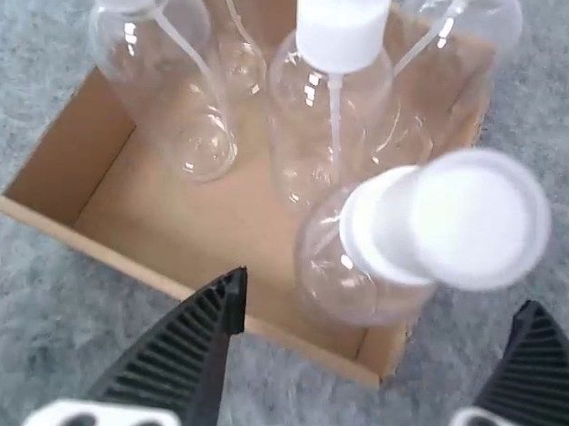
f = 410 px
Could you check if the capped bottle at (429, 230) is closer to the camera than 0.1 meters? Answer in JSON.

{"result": true}

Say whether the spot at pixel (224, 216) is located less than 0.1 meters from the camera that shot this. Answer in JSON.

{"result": false}

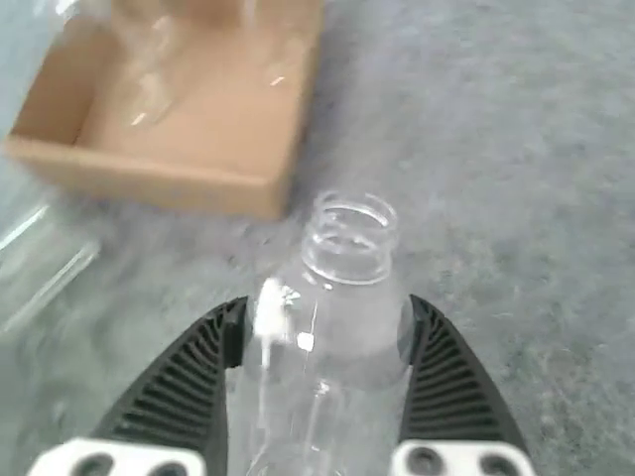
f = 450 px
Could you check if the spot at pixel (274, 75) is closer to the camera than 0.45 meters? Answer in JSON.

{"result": true}

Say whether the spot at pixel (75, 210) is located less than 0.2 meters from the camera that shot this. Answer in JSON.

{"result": false}

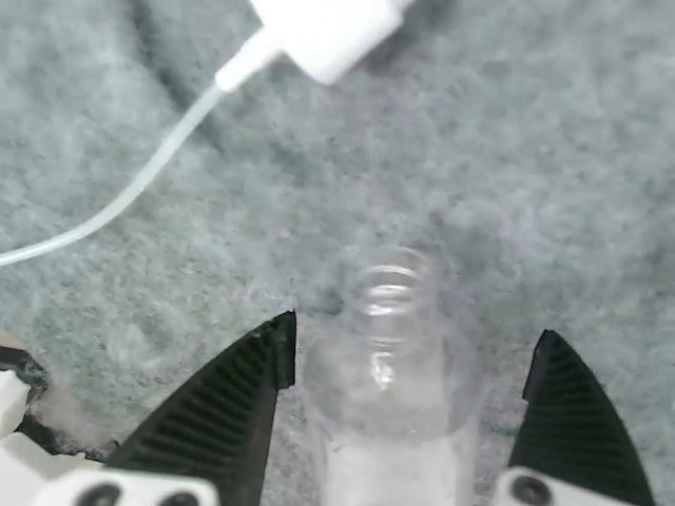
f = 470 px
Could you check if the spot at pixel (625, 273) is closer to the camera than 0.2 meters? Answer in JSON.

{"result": true}

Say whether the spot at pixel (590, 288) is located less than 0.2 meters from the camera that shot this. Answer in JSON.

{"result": true}

